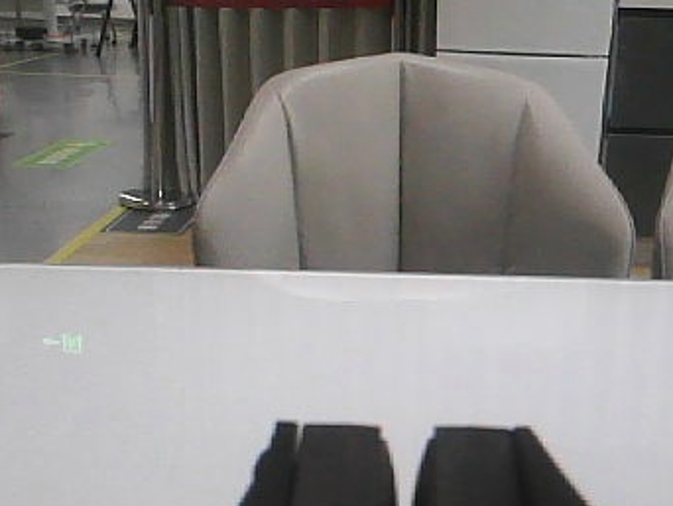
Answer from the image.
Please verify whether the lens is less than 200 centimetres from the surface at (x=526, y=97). yes
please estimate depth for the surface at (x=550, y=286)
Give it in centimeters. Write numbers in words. eighty-six centimetres
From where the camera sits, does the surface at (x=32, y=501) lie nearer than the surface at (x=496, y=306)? yes
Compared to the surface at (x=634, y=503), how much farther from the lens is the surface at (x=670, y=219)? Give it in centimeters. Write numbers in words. fifty-seven centimetres
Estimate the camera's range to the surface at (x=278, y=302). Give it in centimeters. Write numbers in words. eighty-one centimetres
